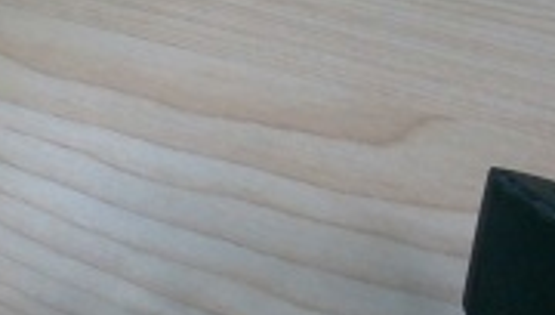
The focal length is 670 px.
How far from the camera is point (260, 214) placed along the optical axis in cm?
14.5

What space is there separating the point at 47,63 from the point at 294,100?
64 mm

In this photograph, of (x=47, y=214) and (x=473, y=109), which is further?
(x=473, y=109)

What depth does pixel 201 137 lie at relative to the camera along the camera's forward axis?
0.16 meters

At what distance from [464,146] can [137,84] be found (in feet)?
0.26

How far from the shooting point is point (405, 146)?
0.16 m

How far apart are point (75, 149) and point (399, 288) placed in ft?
0.25

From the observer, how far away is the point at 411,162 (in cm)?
15.6

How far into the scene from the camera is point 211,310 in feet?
0.43

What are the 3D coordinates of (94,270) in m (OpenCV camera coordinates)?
(-0.038, 0.023, 0.134)

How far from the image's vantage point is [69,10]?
18.0 centimetres

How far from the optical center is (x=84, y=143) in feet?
0.50

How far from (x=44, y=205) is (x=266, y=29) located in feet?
0.24

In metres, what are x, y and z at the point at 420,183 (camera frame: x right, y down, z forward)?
(0.030, 0.006, 0.152)

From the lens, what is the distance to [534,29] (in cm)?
18.3

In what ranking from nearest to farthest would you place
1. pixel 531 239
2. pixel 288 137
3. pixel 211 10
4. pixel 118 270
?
pixel 531 239 < pixel 118 270 < pixel 288 137 < pixel 211 10

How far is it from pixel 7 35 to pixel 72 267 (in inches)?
2.95

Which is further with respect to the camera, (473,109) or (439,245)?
(473,109)

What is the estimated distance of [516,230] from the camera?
0.10 m

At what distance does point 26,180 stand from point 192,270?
4.5 centimetres

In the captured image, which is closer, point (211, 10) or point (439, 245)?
point (439, 245)

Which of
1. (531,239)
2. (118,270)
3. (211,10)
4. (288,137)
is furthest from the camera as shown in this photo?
(211,10)

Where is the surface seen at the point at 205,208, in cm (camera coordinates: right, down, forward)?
(-1.6, 1.1, 14.5)
